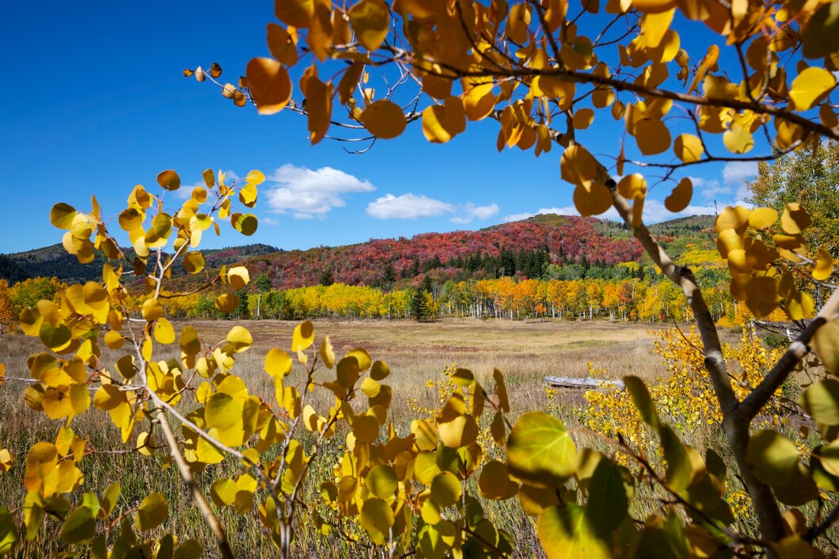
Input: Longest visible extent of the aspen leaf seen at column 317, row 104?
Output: 50 millimeters
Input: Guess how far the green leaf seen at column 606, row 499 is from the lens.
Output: 318 millimeters
